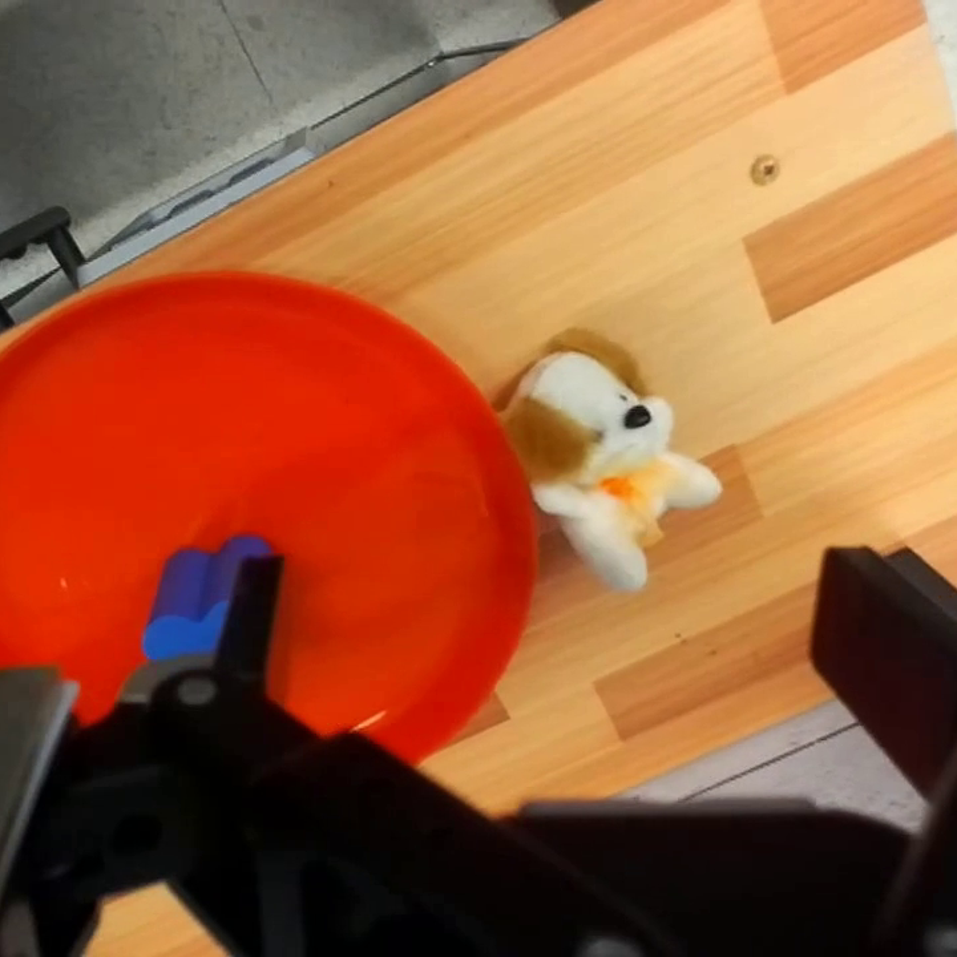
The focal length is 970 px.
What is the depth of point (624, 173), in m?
0.287
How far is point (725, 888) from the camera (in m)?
0.087
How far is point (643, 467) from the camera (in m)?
0.302
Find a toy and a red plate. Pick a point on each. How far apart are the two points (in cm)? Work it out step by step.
Toy: at (588, 429), depth ≈ 29.4 cm
Red plate: at (215, 407), depth ≈ 30.7 cm
Offset across the image ≈ 11.5 cm
Depth offset = 30.7 - 29.4 = 1.3 cm
Straight-line distance = √(offset across the image² + depth offset²) = √(11.5² + 1.3²) = 11.6 cm
